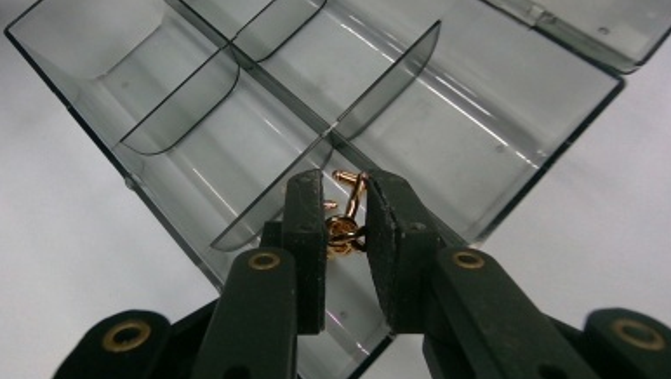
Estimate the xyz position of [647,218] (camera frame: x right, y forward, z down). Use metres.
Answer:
(0.112, 0.139, 0.010)

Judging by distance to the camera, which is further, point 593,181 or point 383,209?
point 593,181

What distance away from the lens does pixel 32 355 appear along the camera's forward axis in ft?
0.504

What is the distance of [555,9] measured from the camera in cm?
16.8

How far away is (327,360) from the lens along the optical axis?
5.37 inches

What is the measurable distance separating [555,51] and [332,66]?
95 millimetres

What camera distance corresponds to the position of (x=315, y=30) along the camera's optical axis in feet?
0.583

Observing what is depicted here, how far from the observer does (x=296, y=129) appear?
0.164 metres

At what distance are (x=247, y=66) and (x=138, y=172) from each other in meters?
0.067

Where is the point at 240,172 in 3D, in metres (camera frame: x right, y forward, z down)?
(-0.041, 0.162, -0.007)

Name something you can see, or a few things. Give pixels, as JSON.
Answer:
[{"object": "clear smoky-grey compartment box", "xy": [477, 120]}, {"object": "small gold cufflink", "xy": [346, 218]}]

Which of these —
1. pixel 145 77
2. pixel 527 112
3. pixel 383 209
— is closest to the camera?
pixel 383 209

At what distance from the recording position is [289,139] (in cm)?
16.3

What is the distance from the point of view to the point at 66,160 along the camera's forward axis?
7.00 inches

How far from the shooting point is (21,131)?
0.187m

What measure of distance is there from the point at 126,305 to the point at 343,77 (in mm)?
135

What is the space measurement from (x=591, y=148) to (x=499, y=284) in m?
0.116

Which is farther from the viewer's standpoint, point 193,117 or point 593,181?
point 193,117
